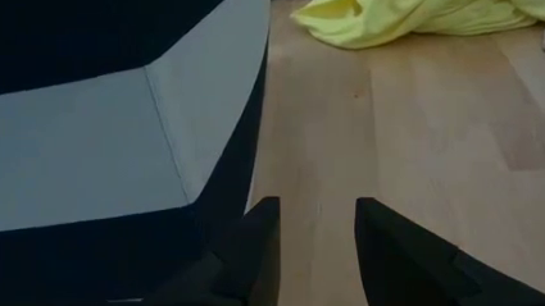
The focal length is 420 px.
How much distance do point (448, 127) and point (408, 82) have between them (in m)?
0.085

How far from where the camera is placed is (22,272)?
217mm

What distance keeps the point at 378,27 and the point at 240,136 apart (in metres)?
0.306

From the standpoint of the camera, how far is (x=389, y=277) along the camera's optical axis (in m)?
0.084

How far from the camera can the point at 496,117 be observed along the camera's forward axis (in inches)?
12.99

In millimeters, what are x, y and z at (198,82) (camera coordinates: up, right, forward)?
(28, -30, 167)

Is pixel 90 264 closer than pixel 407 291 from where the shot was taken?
No

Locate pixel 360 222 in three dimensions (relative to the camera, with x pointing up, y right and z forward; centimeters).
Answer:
(-1.7, 2.2, 10.2)

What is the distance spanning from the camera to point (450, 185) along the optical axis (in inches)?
11.16

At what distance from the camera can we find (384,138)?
33.9 cm

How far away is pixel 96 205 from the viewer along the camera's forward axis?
0.587 ft

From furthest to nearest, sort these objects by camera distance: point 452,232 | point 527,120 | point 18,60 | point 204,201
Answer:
point 527,120, point 452,232, point 204,201, point 18,60

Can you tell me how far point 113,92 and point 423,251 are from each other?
0.368ft

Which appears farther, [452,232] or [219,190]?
[452,232]

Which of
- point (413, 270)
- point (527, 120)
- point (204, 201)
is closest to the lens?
point (413, 270)

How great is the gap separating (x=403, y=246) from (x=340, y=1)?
0.526 meters

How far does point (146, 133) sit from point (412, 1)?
1.285 feet

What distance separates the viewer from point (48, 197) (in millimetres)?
176

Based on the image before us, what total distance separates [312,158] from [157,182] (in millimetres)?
186

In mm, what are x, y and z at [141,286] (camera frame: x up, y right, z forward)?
(-72, -71, 228)

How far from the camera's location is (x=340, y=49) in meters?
0.491

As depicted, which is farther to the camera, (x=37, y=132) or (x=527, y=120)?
(x=527, y=120)

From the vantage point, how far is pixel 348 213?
0.927 feet
